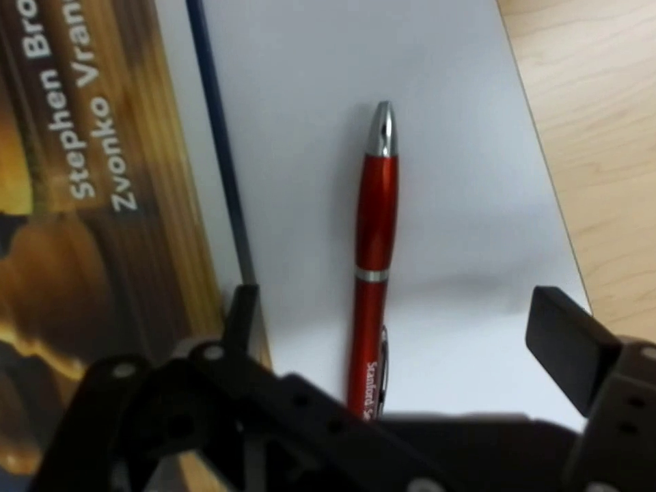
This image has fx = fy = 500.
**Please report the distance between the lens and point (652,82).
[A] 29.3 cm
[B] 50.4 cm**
[A]

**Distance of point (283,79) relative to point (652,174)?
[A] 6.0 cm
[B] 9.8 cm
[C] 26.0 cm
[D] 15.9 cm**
[C]

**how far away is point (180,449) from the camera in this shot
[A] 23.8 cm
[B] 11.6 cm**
[B]

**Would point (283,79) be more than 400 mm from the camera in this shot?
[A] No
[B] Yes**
[A]

